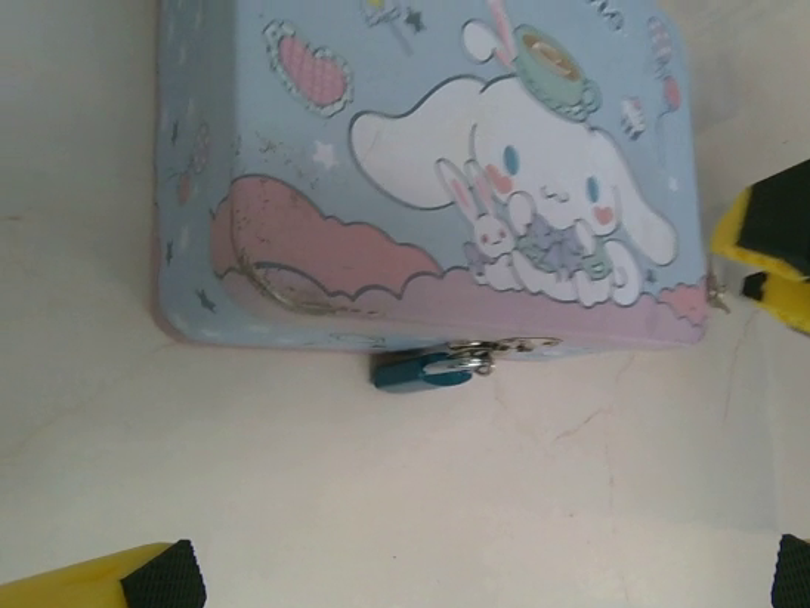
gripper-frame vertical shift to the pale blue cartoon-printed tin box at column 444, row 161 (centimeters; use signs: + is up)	5.3
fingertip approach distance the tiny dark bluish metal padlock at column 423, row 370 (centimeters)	9.7
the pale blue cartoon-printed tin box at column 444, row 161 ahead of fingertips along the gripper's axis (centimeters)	7.5
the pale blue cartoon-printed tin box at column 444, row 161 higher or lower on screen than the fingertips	higher
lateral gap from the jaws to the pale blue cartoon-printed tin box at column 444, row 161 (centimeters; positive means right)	-0.9
